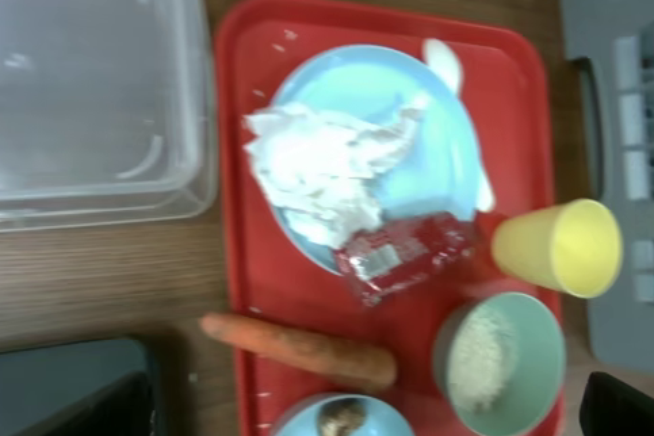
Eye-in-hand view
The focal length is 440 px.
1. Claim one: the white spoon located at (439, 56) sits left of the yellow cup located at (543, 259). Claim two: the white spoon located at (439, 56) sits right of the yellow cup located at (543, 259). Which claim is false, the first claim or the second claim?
the second claim
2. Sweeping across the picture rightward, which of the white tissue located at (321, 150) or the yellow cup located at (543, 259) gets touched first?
the white tissue
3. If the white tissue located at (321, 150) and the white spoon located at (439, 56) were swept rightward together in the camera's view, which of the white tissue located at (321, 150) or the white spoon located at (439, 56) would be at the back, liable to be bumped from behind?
the white tissue
